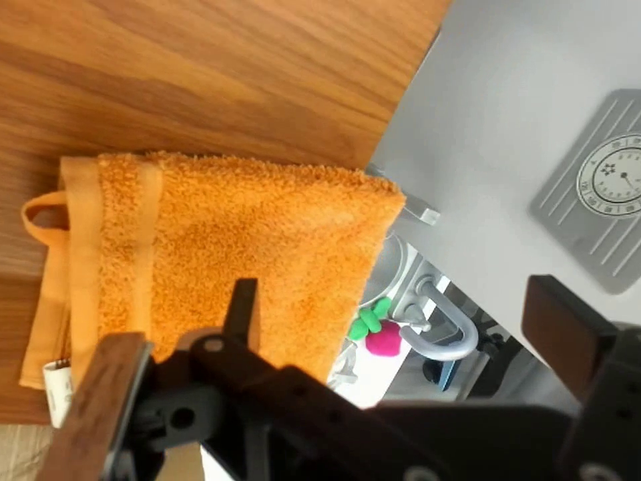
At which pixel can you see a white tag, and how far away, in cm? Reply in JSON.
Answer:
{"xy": [57, 391], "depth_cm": 27.5}

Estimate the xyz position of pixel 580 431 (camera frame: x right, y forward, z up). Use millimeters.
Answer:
(41, 79, -30)

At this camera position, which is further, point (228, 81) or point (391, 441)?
point (228, 81)

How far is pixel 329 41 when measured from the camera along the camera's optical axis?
0.251 m

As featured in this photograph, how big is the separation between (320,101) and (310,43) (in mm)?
31

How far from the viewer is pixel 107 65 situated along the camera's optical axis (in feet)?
0.716

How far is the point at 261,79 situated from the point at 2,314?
186mm

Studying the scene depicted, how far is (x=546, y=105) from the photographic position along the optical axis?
399 mm

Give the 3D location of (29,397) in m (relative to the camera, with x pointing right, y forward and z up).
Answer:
(-0.175, 0.291, -0.095)

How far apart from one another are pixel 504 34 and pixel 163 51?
346 mm

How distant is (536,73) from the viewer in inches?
16.30

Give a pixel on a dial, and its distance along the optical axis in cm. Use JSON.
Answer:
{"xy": [627, 174], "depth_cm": 33.7}

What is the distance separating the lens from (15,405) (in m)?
0.290

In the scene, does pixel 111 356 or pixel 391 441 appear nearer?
pixel 391 441

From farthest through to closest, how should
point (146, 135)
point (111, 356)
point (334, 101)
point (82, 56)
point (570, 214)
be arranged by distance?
point (570, 214) → point (334, 101) → point (146, 135) → point (82, 56) → point (111, 356)

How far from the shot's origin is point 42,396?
296 mm

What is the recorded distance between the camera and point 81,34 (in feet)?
0.685

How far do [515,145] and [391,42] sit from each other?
194 millimetres

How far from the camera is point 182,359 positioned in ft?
0.377
